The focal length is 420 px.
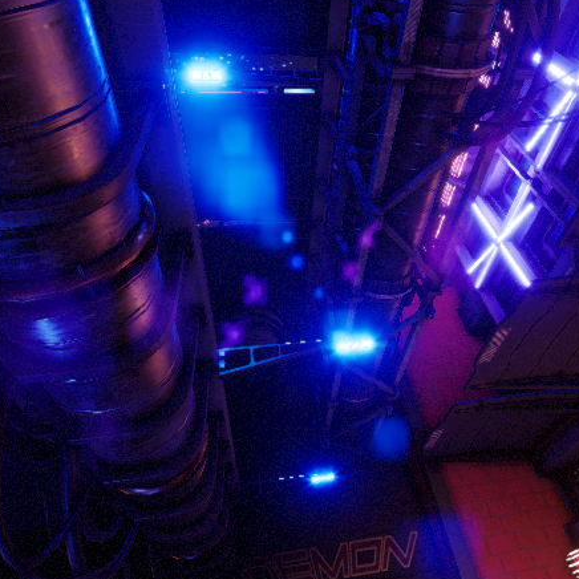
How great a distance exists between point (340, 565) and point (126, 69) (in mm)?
15501

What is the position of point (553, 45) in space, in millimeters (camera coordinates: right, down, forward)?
(2786, -2572, 4297)

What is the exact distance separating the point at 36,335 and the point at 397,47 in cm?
580

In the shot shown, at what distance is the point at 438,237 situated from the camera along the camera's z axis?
2030cm

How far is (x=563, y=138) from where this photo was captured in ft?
38.4

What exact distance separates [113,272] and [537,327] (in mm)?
8786

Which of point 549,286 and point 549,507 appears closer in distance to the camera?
point 549,286

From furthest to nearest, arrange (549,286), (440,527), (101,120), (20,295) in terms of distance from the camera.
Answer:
(440,527) → (549,286) → (20,295) → (101,120)

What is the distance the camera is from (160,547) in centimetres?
1039

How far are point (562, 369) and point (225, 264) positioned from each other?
35.9 ft

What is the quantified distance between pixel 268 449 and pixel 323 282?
762 centimetres

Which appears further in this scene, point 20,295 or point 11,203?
point 20,295

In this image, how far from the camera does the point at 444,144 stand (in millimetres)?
7239

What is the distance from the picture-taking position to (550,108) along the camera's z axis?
13330 mm

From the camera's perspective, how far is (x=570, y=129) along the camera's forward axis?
11498mm

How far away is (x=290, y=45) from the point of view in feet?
33.3

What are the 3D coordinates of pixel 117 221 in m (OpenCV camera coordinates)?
(-1.51, -0.61, 3.82)

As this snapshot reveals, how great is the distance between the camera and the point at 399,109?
6491 mm

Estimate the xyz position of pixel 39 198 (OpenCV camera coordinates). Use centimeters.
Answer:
(-175, -64, 306)

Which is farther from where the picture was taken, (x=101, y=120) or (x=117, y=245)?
(x=117, y=245)

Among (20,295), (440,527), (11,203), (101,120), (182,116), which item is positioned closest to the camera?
(11,203)

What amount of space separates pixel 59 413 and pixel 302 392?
14197 millimetres

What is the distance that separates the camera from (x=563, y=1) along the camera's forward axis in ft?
38.6
